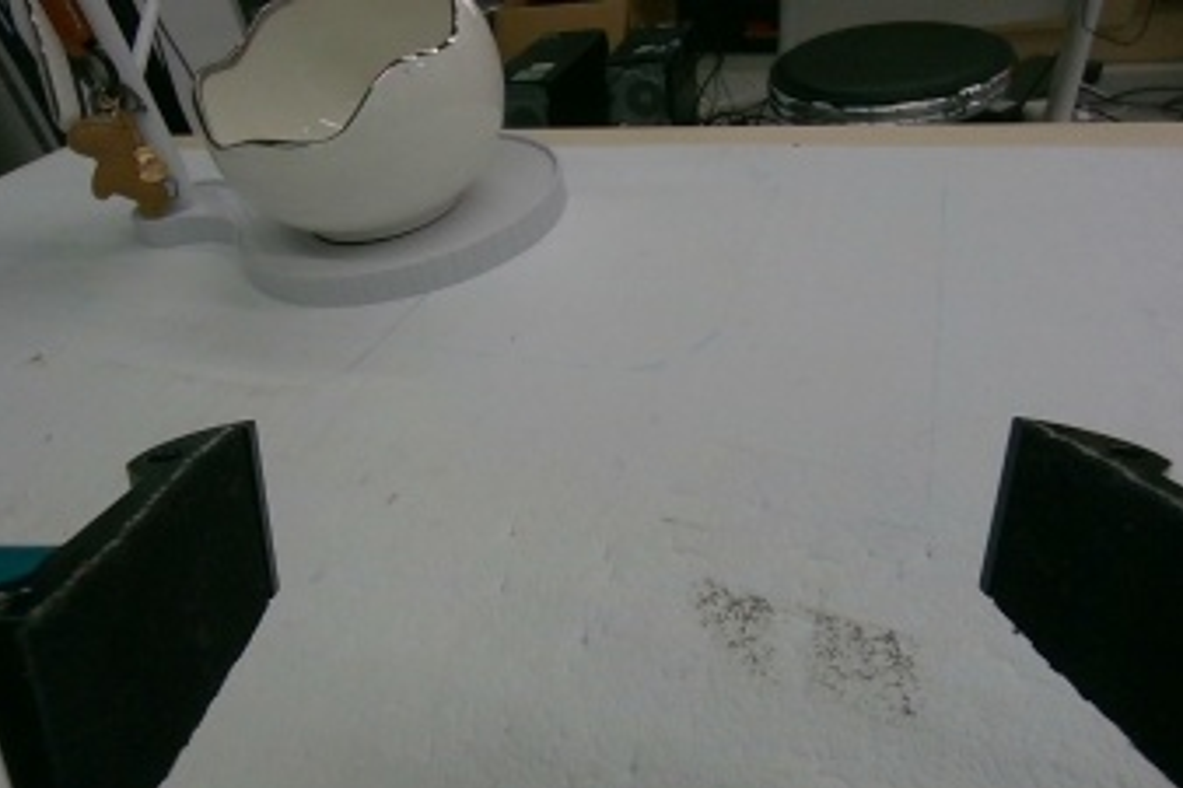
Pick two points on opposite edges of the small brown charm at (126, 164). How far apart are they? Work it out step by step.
Actual size ≈ 3.7 cm
Opposite edges: (92, 182), (151, 152)
Size in pixels = sqrt((151 - 92)^2 + (182 - 152)^2) = 66 px
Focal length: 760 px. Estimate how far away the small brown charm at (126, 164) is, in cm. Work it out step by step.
Distance = focal length * actual size / size in pixels = 760 * 3.7 / 66 = 42.6 cm
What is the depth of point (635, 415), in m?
0.246
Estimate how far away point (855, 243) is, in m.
0.306
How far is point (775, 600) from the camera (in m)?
0.184
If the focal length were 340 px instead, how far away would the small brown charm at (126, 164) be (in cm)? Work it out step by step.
Distance = focal length * actual size / size in pixels = 340 * 3.7 / 66 = 19.1 cm
